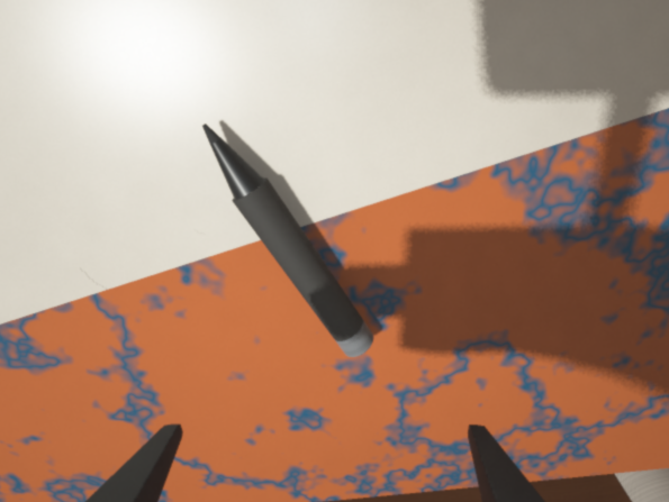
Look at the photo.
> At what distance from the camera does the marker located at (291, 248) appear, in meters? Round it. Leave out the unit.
0.15
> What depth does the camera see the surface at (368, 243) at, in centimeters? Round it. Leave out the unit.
17
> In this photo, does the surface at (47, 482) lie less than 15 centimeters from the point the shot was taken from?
No
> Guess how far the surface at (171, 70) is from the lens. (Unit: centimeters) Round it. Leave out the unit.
14
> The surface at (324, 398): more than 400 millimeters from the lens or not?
No
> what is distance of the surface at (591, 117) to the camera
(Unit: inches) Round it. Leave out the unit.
6
